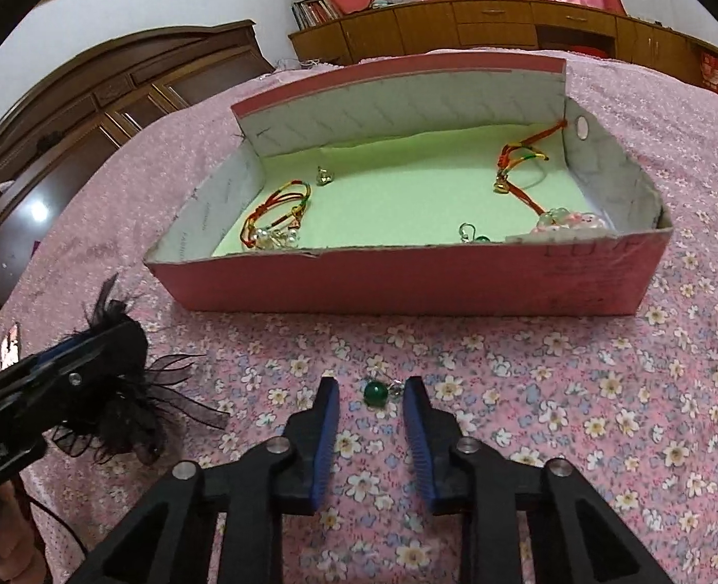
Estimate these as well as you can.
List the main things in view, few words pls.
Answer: Box, string bracelets, green bead, gripper, headboard, wooden cabinets
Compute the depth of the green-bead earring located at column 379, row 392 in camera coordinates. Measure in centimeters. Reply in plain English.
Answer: Roughly 11.8 centimetres.
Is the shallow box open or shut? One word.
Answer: Open
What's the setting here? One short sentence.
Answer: It's a bedroom, with things laid out on a pink floral bedspread.
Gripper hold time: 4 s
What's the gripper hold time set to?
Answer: 4 s
